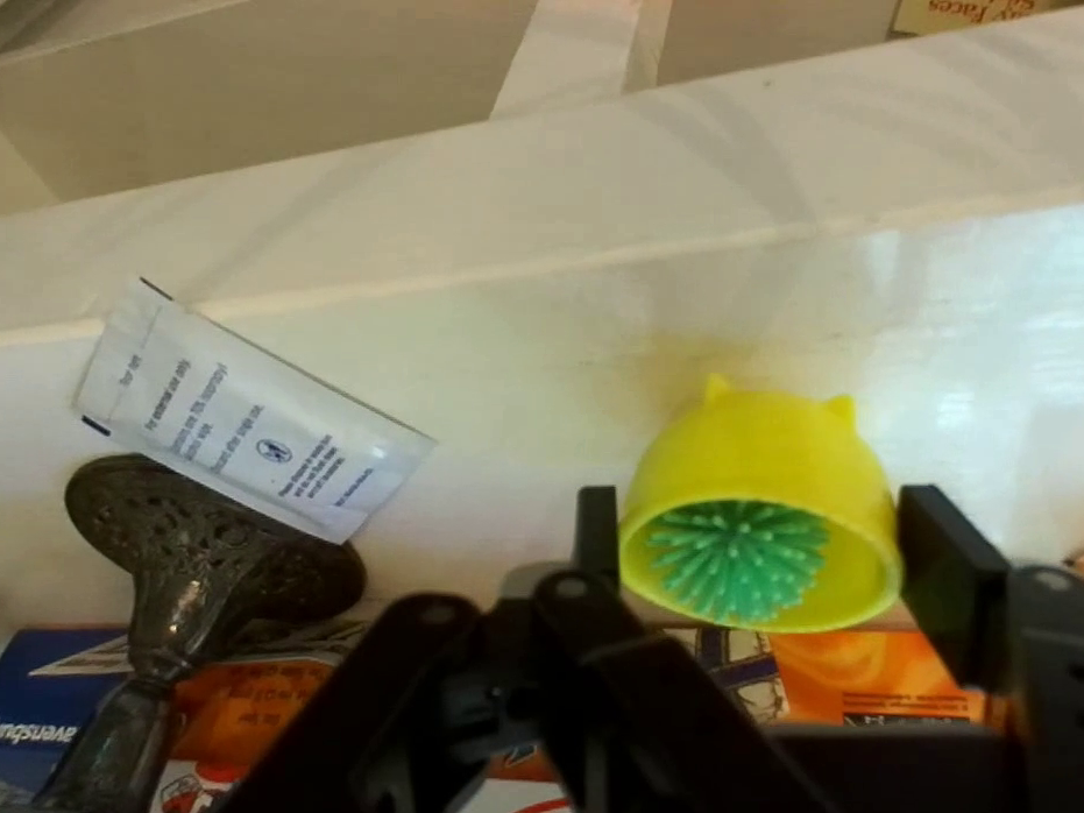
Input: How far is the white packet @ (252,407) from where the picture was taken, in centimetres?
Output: I'd estimate 20.9 centimetres.
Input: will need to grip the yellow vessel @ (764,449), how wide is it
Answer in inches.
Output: About 1.8 inches.
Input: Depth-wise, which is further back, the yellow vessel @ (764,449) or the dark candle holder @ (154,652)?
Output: The dark candle holder lies farther out.
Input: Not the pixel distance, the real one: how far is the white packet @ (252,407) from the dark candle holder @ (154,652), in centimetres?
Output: Best guess: 8.4 centimetres.
